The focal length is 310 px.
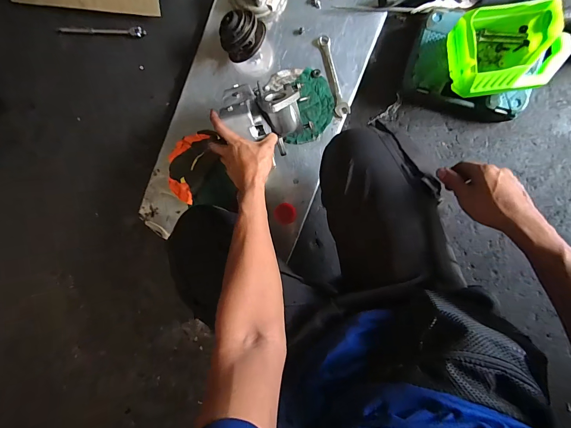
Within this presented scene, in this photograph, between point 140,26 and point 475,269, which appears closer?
point 475,269

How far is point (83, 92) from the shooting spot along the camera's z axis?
844 millimetres

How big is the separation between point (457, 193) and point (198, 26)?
2.549 feet

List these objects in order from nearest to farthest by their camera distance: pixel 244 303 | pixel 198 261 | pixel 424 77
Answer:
pixel 244 303 < pixel 198 261 < pixel 424 77

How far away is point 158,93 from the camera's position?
0.839m

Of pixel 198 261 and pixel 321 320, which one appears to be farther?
pixel 198 261

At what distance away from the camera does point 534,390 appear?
1.082 ft

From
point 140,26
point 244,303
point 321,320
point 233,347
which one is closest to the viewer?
point 233,347

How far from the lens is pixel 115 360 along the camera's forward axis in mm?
813

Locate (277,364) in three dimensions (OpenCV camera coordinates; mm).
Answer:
(-10, 178, 361)

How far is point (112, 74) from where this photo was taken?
32.94 inches

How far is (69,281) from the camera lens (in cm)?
84.7

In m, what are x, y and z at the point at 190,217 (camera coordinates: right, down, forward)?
(-0.183, 0.007, 0.591)

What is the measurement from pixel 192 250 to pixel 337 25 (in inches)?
24.69

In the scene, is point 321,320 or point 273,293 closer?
point 273,293

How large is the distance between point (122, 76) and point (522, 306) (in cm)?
116.9

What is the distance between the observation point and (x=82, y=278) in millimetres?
850

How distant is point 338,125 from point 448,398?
0.590 m

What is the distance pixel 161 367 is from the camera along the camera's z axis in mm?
832

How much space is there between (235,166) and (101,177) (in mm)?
506

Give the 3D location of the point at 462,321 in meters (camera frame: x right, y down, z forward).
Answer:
(0.208, 0.126, 0.360)

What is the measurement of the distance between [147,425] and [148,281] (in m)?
0.379

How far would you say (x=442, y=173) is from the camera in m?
0.469
